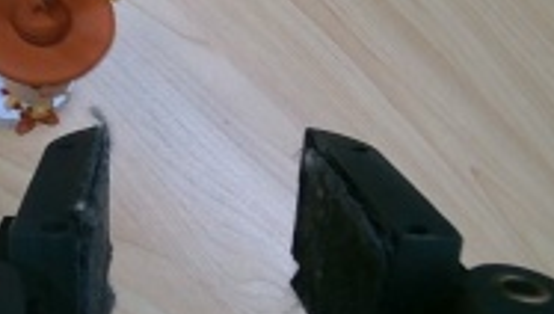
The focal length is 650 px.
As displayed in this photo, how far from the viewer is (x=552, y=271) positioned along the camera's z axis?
40.3 cm

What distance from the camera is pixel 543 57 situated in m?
0.43

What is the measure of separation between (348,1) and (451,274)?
12.45 inches

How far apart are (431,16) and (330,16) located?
0.07m

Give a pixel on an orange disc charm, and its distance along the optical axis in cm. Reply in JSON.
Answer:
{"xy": [42, 31], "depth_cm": 14.9}

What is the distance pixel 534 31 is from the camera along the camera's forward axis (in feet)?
1.41

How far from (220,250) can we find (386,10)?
17.2cm

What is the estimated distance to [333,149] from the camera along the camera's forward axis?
0.10m

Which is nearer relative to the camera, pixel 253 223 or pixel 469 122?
pixel 253 223

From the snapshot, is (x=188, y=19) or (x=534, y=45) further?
(x=534, y=45)

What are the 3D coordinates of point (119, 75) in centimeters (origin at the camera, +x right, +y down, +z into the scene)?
(-7.8, -4.1, 31.4)

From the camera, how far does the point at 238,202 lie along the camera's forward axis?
328 mm

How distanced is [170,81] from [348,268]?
25.1 cm

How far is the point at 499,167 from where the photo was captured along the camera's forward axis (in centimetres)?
40.1

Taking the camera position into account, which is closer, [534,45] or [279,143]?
[279,143]

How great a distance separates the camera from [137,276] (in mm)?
299

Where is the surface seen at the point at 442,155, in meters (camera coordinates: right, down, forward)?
(0.091, -0.001, 0.387)

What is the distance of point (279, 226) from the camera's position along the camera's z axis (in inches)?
13.20
